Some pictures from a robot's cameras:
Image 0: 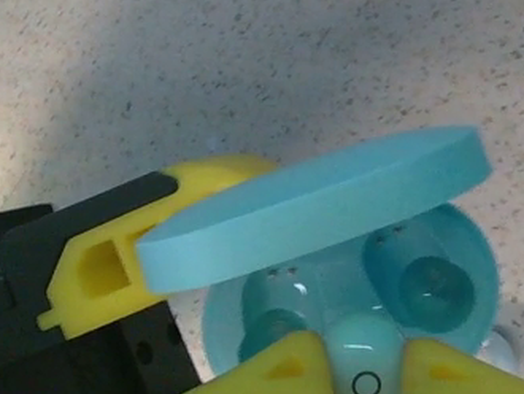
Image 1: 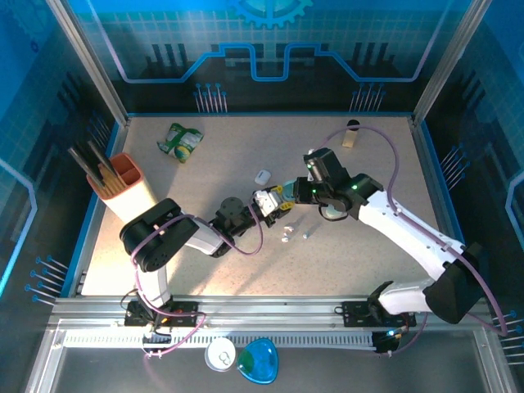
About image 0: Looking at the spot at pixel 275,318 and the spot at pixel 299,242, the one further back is the spot at pixel 275,318.
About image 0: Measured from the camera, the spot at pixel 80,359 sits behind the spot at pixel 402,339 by 76 mm.
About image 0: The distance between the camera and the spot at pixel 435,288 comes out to 119 mm.
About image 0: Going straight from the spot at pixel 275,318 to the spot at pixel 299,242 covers 38 mm.
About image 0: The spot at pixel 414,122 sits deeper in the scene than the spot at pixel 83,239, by 152 mm.
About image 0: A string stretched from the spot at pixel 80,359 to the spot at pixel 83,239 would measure 44 mm.
